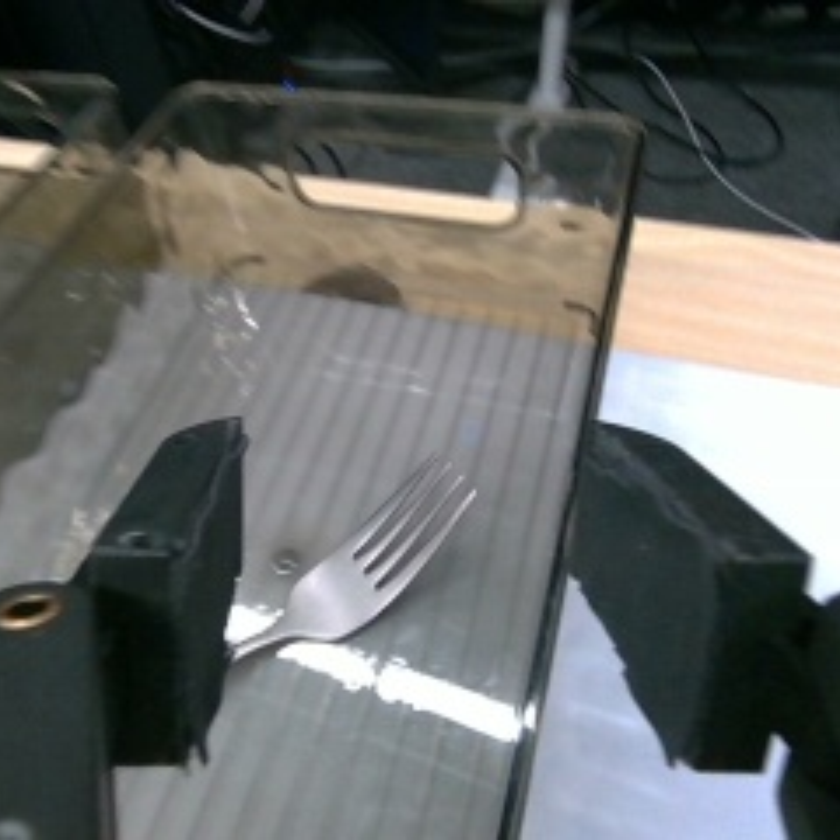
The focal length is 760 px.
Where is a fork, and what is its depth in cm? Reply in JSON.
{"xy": [344, 593], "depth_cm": 21.4}
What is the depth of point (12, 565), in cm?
23.4
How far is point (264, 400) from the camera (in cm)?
26.9
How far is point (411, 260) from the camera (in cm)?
28.2
